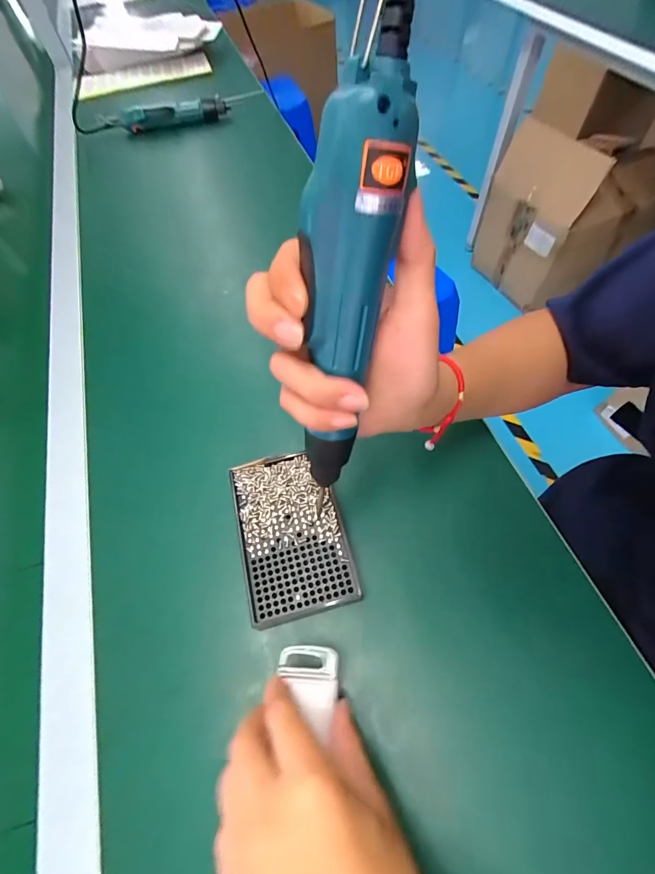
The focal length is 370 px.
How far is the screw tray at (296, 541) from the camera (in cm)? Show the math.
Edge pixels: (269, 458), (309, 615)
Physical size across the view ~ 14.6 cm
Size in the image = sqrt((309 - 269)**2 + (615 - 458)**2) = 162 px
Depth = focal length * physical size / size in the image = 370 * 14.6 / 162 = 33.3 cm
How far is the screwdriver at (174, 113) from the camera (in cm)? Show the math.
Edge pixels: (119, 123), (230, 107)
Physical size across the view ~ 23.1 cm
Size in the image = sqrt((230 - 119)**2 + (123 - 107)**2) = 112 px
Depth = focal length * physical size / size in the image = 370 * 23.1 / 112 = 76.3 cm
